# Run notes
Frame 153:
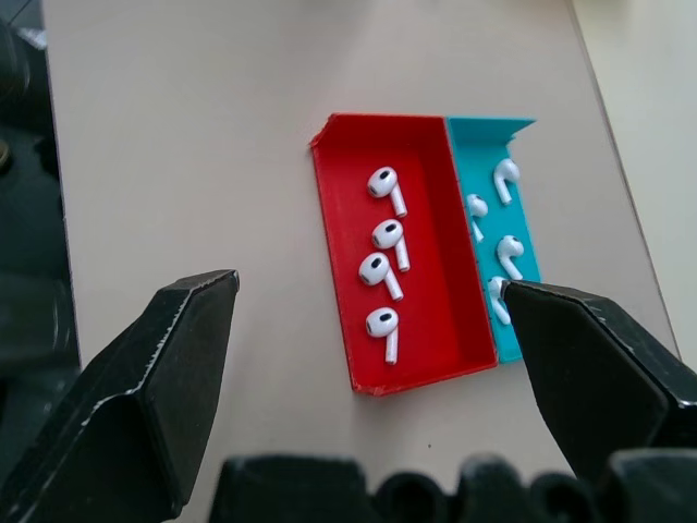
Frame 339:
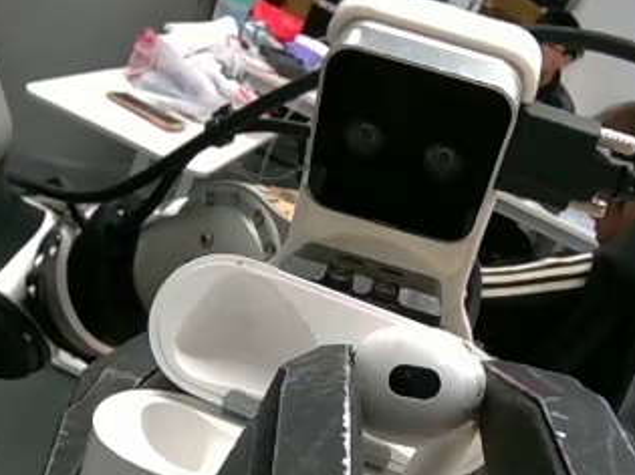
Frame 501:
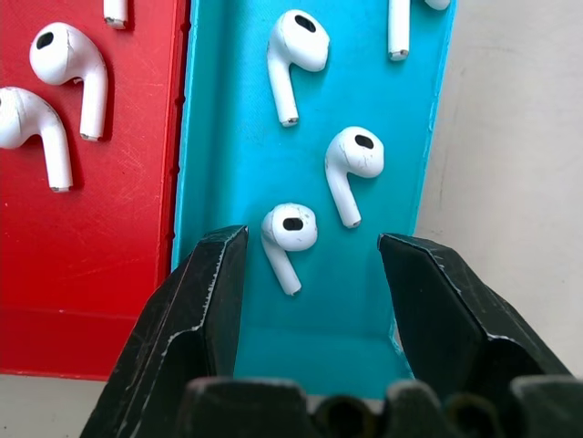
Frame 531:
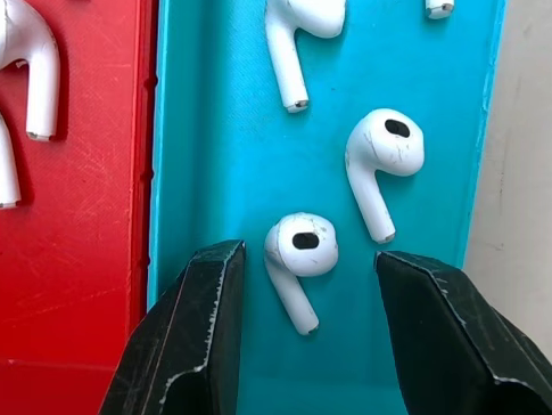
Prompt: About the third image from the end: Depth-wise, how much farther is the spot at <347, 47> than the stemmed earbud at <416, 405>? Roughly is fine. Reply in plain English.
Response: My estimate is 6 centimetres.

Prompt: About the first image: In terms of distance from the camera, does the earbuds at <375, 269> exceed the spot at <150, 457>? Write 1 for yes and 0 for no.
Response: 1

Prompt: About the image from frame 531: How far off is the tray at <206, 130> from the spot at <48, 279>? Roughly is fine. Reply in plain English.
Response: Close to 6 centimetres.

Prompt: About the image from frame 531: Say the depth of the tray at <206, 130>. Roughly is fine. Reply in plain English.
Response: 10 centimetres, roughly.

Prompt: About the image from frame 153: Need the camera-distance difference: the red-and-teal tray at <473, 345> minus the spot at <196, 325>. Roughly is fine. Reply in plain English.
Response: The red-and-teal tray at <473, 345> sits 17 centimetres further back.

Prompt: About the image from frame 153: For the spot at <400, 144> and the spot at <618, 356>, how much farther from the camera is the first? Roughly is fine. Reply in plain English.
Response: Estimated 20 centimetres.

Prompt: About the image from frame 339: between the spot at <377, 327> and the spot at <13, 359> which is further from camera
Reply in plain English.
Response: The spot at <13, 359> is the farther one.

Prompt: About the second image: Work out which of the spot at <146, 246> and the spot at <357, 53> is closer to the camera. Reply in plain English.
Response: Going with the spot at <357, 53>.

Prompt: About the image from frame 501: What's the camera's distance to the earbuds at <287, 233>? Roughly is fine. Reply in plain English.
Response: I'd say 10 centimetres.

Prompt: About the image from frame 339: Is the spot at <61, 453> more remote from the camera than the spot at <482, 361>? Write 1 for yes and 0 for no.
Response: 1

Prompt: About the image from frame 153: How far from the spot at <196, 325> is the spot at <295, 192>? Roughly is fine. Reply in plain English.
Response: Roughly 18 centimetres in a straight line.

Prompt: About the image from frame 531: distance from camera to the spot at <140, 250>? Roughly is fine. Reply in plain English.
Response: The spot at <140, 250> sits about 10 centimetres away.

